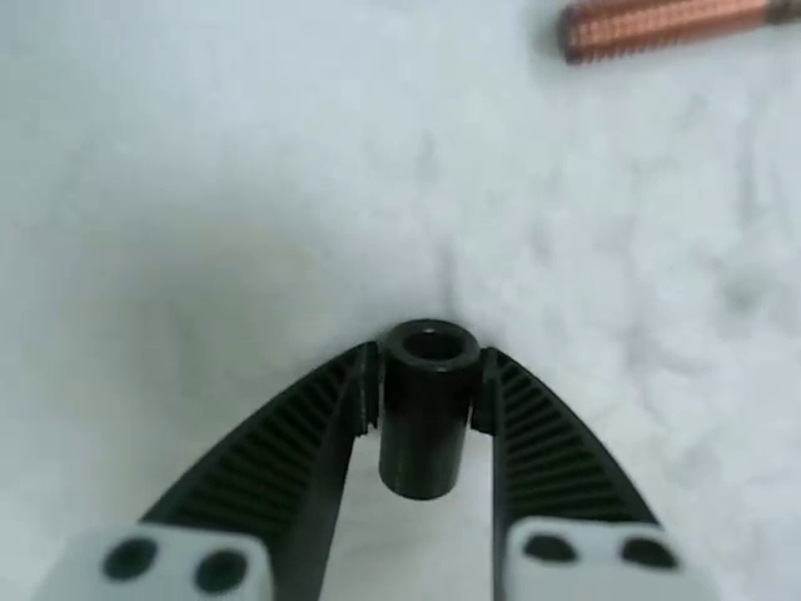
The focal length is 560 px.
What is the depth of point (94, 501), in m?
0.141
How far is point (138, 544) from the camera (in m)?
0.077
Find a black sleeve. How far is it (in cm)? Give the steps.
Position in the image: (426, 432)
Edge pixels: (384, 409), (470, 410)
Span in pixels = sqrt((470 - 384)^2 + (410 - 409)^2) = 86 px
Physical span: about 1.9 cm
Distance from the camera = focal length * physical span / span in pixels = 560 * 1.9 / 86 = 12.4 cm
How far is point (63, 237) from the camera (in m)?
0.111
